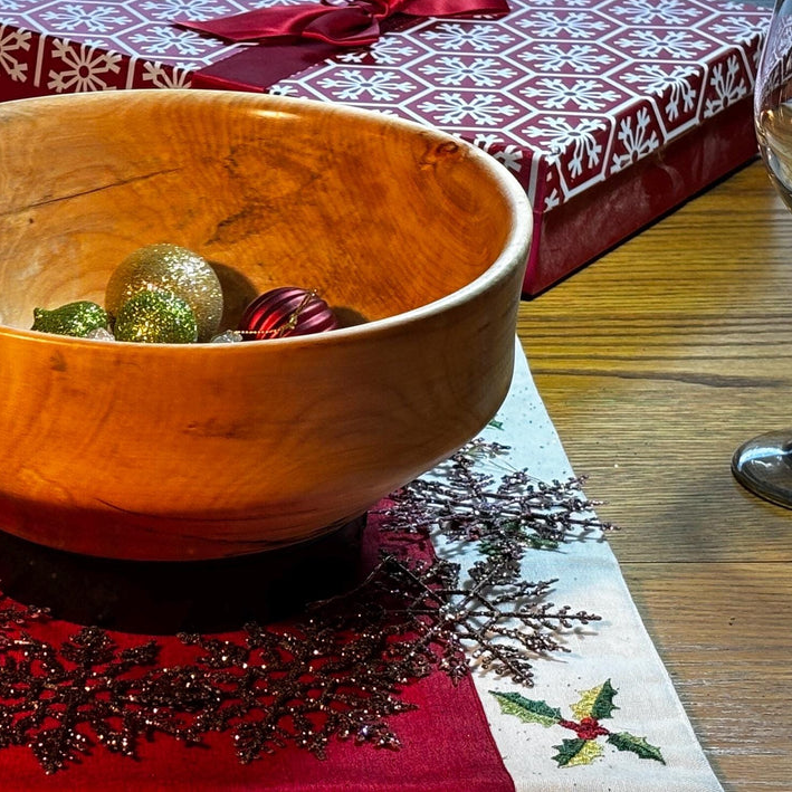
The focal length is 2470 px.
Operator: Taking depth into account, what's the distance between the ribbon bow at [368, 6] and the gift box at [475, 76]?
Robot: Estimated: 9.7cm.
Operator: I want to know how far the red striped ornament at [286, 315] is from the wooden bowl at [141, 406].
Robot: Estimated: 14.2cm.
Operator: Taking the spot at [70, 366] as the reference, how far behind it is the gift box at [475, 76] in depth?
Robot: Roughly 41.9cm farther from the camera.
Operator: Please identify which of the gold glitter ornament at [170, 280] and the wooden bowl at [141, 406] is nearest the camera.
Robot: The wooden bowl is closer to the camera.
